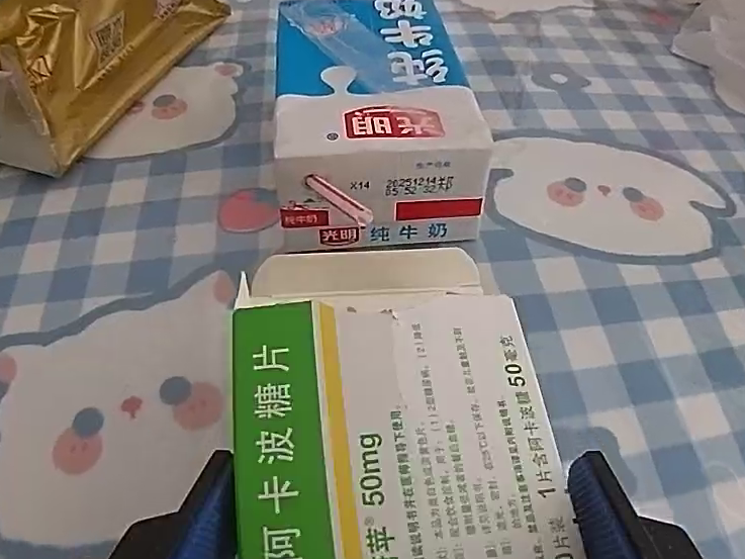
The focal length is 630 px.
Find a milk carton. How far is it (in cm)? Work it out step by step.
Pixel: (376, 127)
Edge pixels: (276, 124), (482, 119)
Size in the image = sqrt((482 - 276)**2 + (124 - 119)**2) = 206 px
Physical size ~ 6.2 cm
Distance = focal length * physical size / size in the image = 630 * 6.2 / 206 = 19.0 cm
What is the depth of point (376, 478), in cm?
10.8
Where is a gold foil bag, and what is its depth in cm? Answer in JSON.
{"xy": [86, 31], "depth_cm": 23.1}
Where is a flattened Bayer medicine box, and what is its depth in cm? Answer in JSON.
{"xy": [404, 522], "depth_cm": 10.4}
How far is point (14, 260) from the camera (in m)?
0.193
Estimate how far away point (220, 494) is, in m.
0.101
